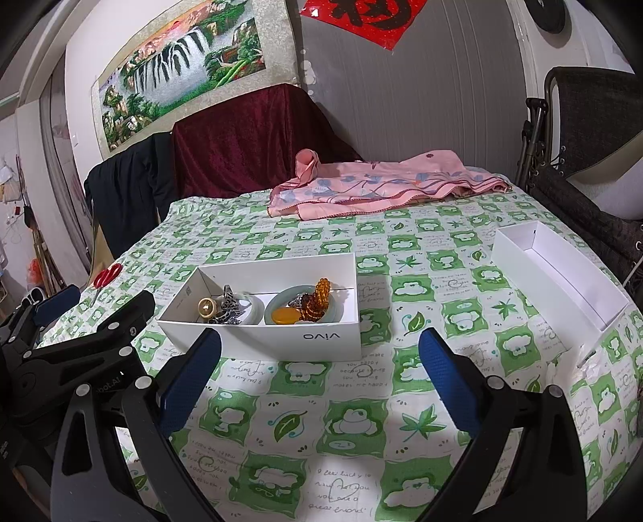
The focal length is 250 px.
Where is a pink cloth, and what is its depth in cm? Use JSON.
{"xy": [358, 187], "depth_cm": 48.6}
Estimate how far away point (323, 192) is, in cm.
49.8
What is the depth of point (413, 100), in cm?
60.6
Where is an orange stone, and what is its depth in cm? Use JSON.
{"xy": [282, 316], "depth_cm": 22.9}
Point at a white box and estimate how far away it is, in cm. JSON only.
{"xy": [322, 341], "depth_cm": 17.6}
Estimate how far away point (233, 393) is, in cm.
17.3
